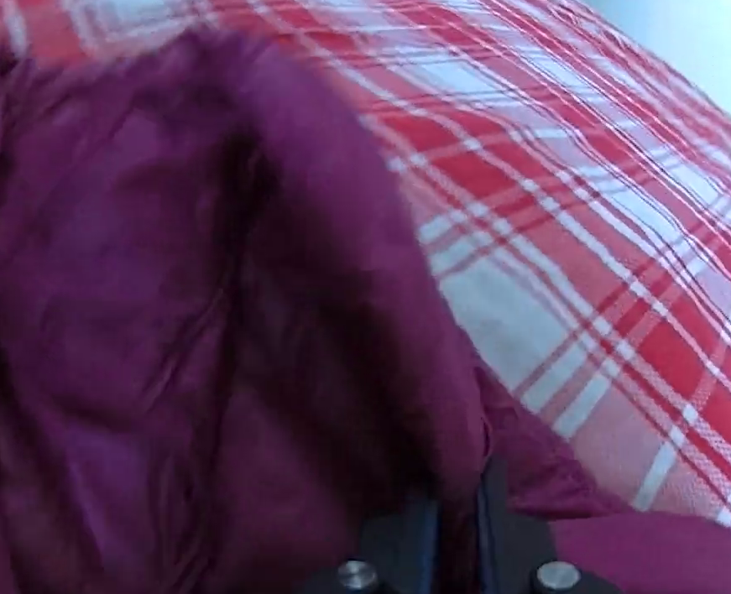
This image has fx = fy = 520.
Please report the distance between the lens and the spot at pixel 143,354.
[A] 41cm
[B] 10cm
[C] 21cm

B

How far is the spot at pixel 339,380 from me, looking through this camera?
[A] 20cm
[B] 10cm
[C] 38cm
[D] 5cm

B

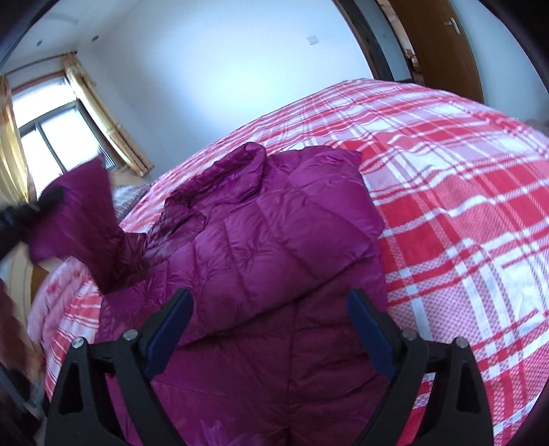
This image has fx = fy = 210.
Please report the distance between the lens and the spot at pixel 220,309.
[A] 16cm
[B] 4cm
[C] 2cm
[D] 8cm

A

How far is the spot at pixel 442,302 from me, looking through this camera?
[A] 39cm
[B] 9cm
[C] 18cm

B

